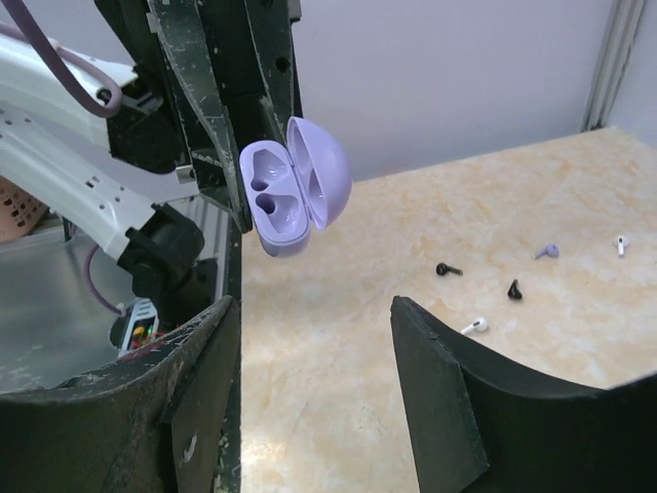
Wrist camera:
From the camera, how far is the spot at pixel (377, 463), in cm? about 36.1 centimetres
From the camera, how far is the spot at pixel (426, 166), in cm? about 73.0 centimetres
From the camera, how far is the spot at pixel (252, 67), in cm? about 21.2 centimetres
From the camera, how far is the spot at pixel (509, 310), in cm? about 46.4 centimetres
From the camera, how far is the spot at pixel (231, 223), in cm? about 69.9 centimetres
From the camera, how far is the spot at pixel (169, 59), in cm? about 18.7 centimetres
